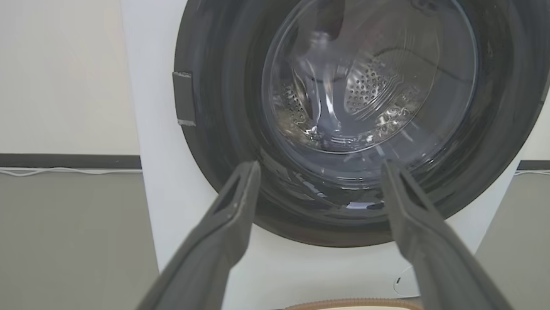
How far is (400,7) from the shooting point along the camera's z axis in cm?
34.3

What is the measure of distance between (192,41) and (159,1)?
5.4cm

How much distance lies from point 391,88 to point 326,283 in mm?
370

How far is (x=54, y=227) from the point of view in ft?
2.713

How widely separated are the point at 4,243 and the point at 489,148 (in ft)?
3.333

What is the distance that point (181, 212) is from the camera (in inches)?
18.35

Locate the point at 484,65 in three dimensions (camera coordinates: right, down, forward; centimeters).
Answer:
(27.5, -11.7, 35.5)

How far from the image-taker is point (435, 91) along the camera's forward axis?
40.1cm

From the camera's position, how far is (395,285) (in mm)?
595

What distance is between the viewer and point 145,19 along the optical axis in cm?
33.7

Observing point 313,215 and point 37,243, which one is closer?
point 313,215

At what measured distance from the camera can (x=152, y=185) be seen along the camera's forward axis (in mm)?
442

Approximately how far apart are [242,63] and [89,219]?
2.285 feet

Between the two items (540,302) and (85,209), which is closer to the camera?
(540,302)

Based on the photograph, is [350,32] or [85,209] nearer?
[350,32]

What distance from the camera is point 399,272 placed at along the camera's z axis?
1.893 feet

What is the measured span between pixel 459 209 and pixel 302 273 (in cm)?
28.4

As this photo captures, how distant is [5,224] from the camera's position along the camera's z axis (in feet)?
2.721

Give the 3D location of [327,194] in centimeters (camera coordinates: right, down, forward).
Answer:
(7.6, 5.8, 44.6)

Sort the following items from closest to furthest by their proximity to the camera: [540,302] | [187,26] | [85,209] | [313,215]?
[187,26] → [313,215] → [540,302] → [85,209]

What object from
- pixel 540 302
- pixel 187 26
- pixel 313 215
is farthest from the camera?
pixel 540 302

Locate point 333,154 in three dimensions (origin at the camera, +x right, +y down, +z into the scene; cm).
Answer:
(8.6, -0.1, 44.5)

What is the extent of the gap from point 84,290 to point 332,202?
55.0 cm
